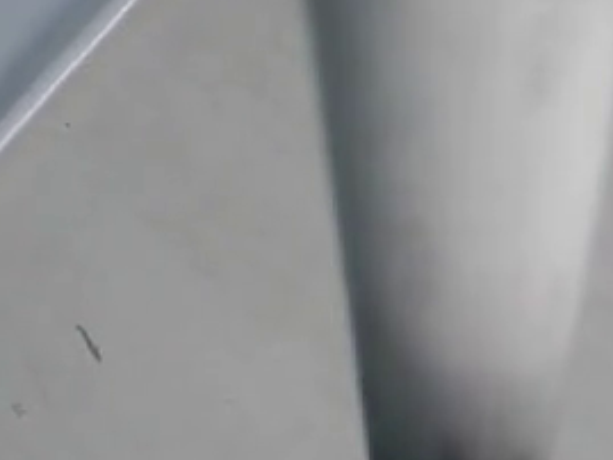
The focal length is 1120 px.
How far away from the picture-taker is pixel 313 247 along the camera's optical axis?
364 millimetres

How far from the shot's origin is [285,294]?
36.5cm

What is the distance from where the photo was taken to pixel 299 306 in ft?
1.191

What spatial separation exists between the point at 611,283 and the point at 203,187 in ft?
0.445

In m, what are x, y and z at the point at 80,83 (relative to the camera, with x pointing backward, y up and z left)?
(-0.389, 0.049, 0.074)

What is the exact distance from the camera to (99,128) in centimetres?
38.6

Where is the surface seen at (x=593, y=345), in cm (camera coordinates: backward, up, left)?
(-34.0, -3.6, -8.9)

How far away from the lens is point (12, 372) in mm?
383

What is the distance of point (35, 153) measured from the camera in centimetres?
39.0

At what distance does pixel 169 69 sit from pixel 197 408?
11.2 cm

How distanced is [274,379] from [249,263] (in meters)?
0.039

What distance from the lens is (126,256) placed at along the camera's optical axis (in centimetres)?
37.8

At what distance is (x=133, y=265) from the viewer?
377 millimetres

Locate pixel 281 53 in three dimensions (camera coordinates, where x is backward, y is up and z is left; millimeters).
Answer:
(-374, 58, 8)

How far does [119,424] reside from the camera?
372 mm
